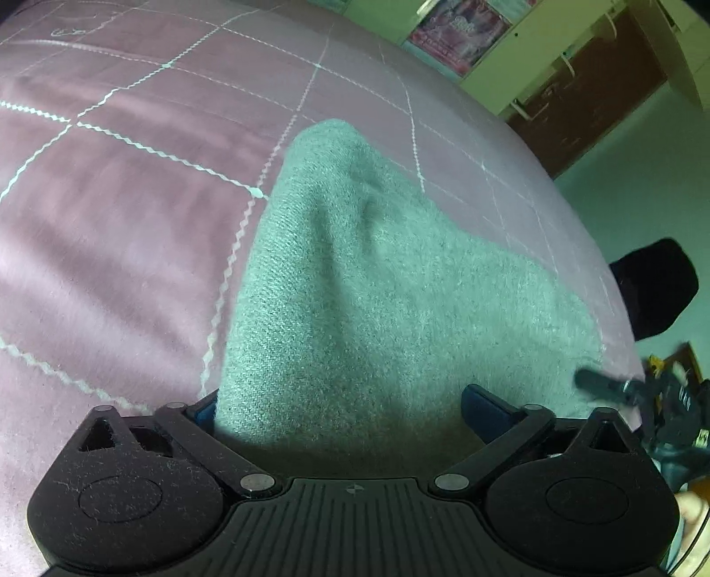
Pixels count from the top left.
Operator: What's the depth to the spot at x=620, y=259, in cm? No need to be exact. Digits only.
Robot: 175
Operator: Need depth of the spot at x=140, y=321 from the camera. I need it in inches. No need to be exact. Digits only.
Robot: 4
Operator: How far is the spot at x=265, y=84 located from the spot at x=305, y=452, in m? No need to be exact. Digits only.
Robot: 0.29
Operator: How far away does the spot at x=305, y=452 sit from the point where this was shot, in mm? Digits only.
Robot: 103
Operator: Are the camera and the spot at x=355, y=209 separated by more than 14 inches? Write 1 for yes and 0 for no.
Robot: 0
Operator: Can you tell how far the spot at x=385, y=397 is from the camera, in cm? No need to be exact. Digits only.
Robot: 14
